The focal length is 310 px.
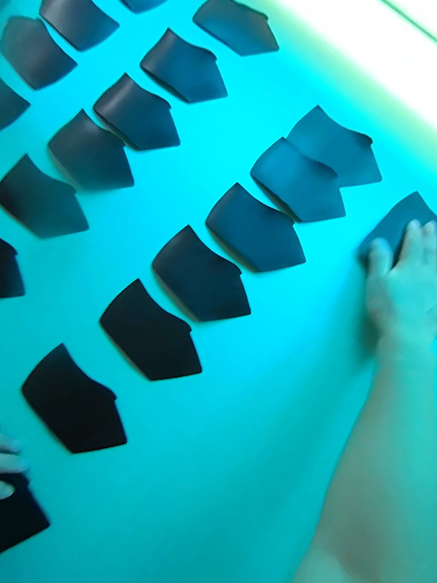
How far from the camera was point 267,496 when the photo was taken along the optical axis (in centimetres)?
30.5

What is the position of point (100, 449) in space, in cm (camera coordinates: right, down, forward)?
(-13.2, 17.7, 34.9)

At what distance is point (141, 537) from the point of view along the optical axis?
315 mm

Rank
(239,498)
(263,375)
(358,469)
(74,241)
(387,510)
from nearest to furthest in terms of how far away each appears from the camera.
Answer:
1. (387,510)
2. (358,469)
3. (239,498)
4. (263,375)
5. (74,241)

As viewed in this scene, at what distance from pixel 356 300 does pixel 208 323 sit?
0.585 ft

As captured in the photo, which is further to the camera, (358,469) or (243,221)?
(243,221)

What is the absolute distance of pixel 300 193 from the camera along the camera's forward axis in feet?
1.351

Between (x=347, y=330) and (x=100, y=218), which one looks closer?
(x=347, y=330)

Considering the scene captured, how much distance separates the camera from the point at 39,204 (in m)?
0.410

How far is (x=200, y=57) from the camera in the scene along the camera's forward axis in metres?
0.436

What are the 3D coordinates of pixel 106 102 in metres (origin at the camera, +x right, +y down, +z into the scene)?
(-0.159, -0.268, 0.442)

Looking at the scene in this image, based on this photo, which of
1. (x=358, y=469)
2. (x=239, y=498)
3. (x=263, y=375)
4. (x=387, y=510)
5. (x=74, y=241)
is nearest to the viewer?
(x=387, y=510)

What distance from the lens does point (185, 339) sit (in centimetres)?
37.1

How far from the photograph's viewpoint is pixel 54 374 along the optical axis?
0.366m

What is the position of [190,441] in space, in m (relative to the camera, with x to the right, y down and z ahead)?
(-0.031, 0.167, 0.347)

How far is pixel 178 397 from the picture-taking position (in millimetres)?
362

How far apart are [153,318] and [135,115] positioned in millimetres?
282

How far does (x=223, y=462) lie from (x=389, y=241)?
0.324 m

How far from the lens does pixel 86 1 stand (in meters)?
0.474

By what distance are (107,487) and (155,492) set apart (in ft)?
0.180

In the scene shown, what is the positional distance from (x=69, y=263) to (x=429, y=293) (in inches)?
16.66

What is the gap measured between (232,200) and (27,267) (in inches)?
10.79

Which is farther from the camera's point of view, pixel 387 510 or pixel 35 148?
pixel 35 148
